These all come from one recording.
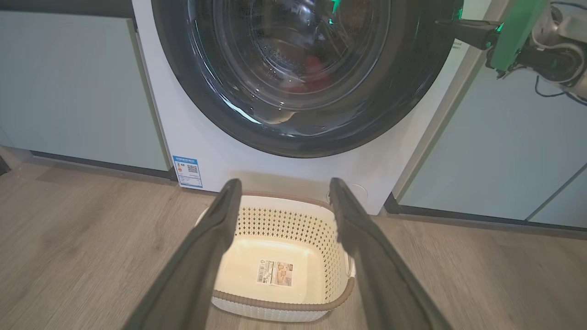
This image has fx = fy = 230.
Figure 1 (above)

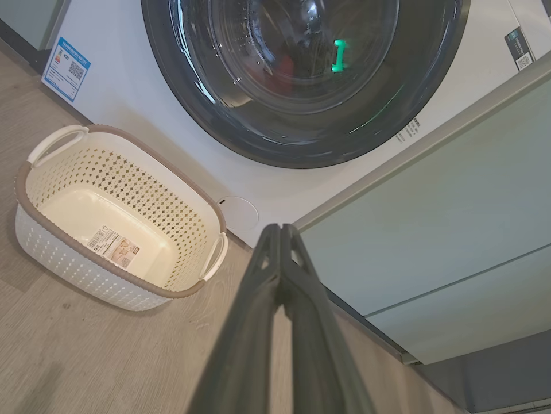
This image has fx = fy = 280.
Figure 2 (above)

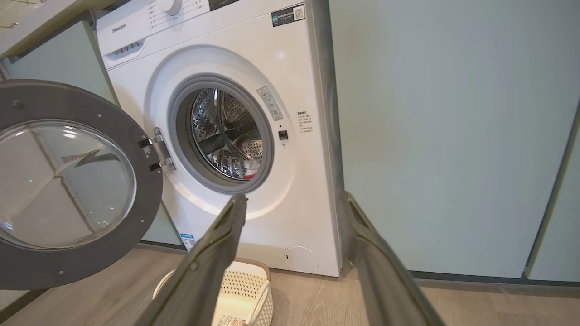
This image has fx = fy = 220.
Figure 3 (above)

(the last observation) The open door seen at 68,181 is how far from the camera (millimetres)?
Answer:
The depth is 488 millimetres.
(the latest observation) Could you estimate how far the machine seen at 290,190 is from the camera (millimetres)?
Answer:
584 millimetres from the camera.
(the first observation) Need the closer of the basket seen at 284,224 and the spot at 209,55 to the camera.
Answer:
The spot at 209,55 is nearer.
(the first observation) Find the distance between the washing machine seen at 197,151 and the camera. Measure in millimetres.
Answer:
I'd say 581 millimetres.
